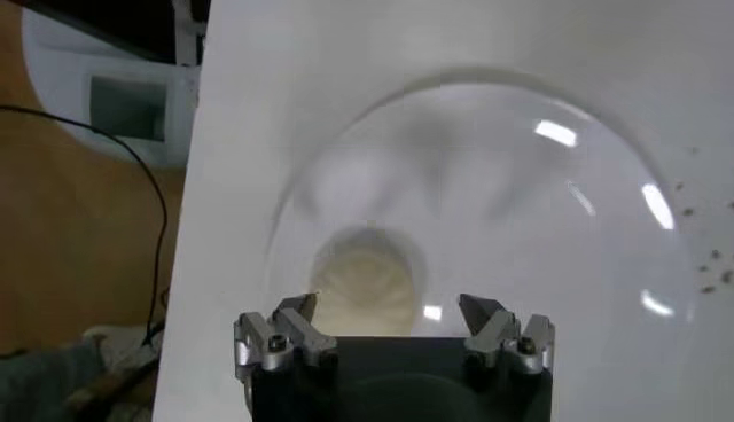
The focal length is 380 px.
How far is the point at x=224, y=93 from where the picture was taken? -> 301mm
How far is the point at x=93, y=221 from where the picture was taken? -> 1057mm
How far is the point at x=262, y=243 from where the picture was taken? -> 304mm
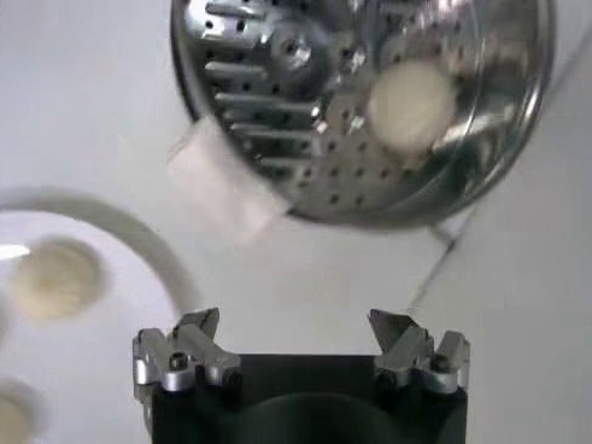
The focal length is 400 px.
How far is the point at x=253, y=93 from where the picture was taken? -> 324mm
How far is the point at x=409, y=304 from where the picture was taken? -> 538mm
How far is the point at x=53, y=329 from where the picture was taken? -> 407mm
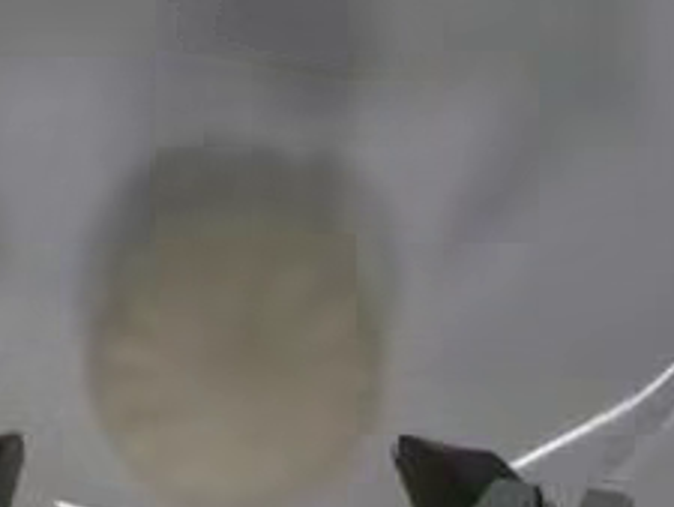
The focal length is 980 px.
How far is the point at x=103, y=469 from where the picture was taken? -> 282mm
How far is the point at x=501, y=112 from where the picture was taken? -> 294mm
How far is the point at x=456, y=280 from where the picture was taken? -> 299mm
